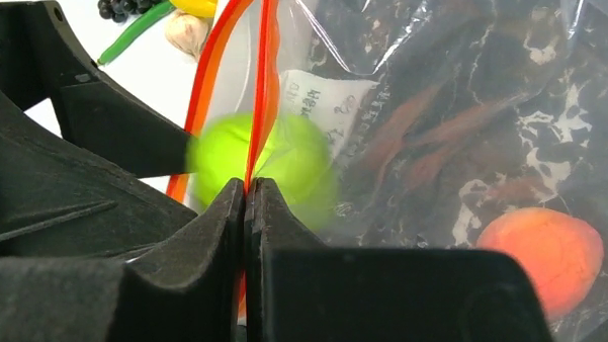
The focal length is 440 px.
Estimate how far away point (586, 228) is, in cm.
28.0
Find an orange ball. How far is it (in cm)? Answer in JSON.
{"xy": [546, 238], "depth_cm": 28.9}
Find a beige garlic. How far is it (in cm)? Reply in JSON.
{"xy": [186, 30], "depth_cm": 46.5}
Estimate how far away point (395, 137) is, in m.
0.343
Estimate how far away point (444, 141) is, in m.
0.334
